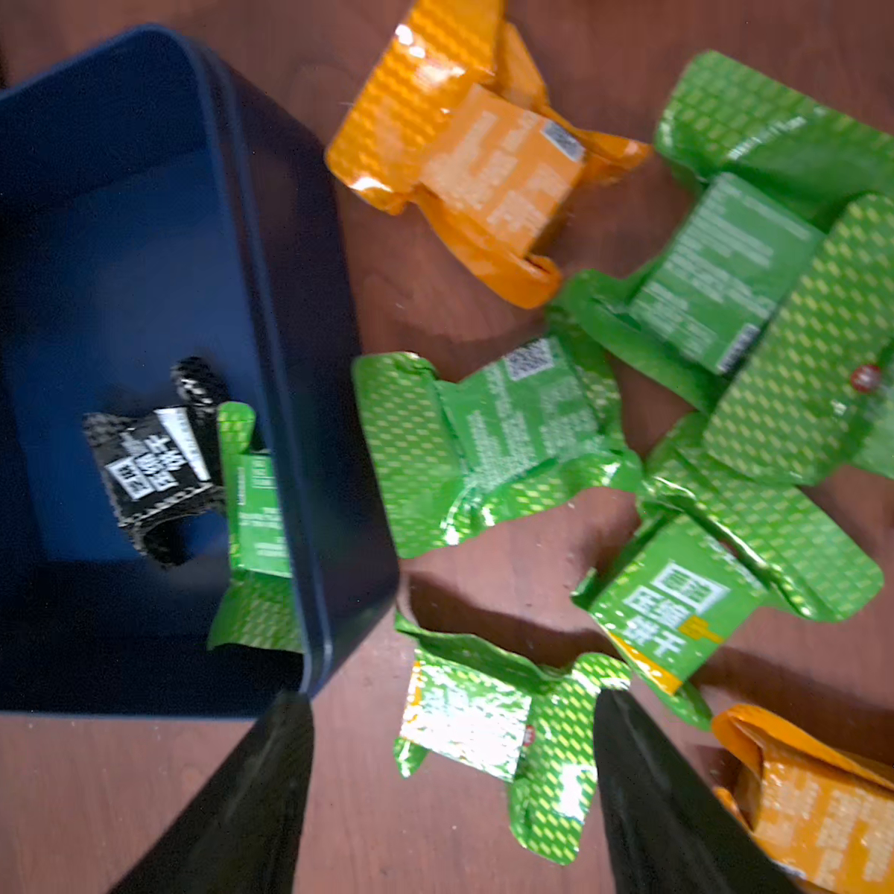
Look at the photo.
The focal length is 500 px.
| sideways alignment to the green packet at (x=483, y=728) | 0.2 inches to the right |
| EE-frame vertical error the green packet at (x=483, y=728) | 2.6 inches down |
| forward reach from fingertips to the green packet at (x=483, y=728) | 1.9 inches |
